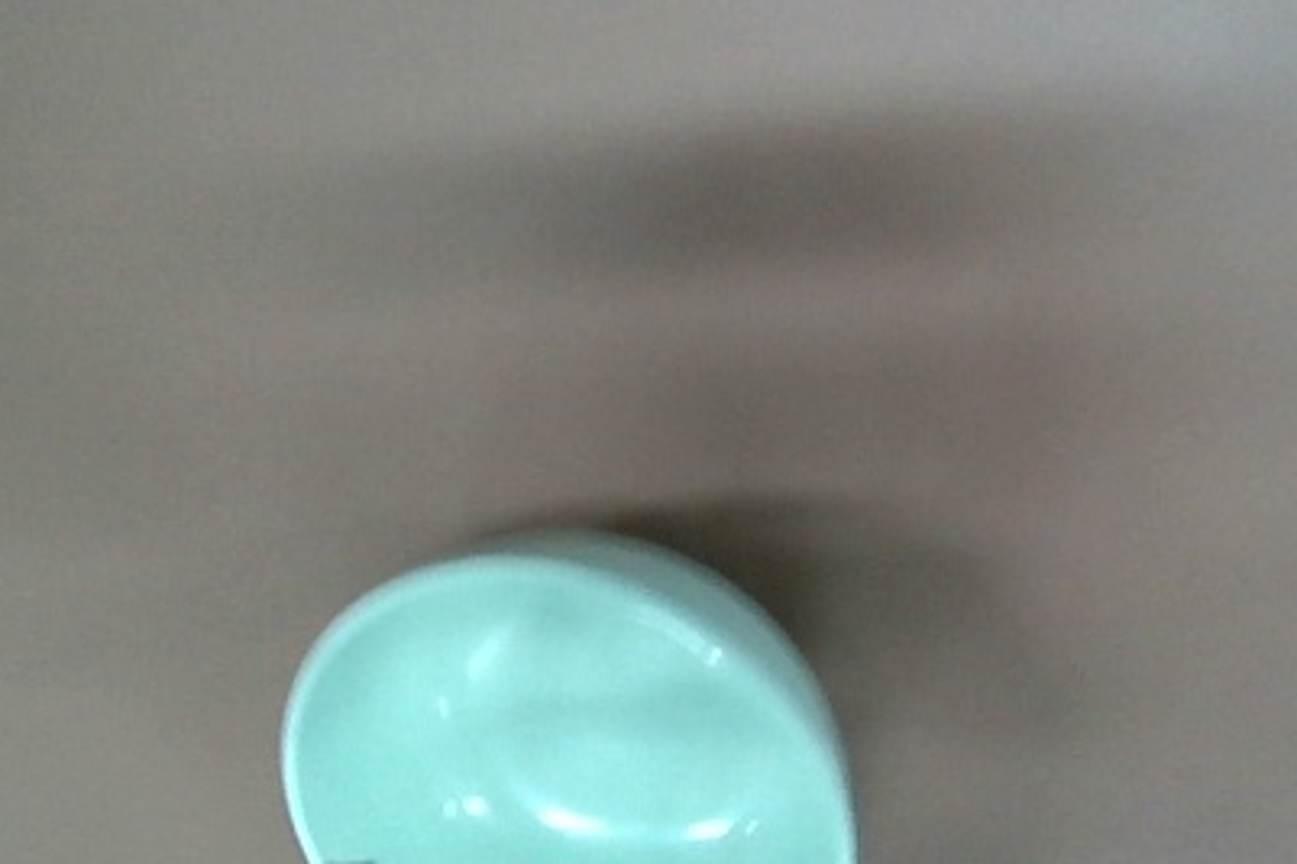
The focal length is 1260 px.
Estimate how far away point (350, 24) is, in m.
0.273
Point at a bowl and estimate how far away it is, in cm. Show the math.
Pixel: (574, 749)
Opposite edges: (323, 863), (834, 735)
Span in pixels = √((834 - 323)² + (863 - 735)²) = 527 px
Physical span ≈ 11.8 cm
Distance from the camera = focal length · physical span / span in pixels = 1260 · 11.8 / 527 = 28.2 cm
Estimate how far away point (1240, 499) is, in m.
0.279
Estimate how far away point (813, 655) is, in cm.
31.2
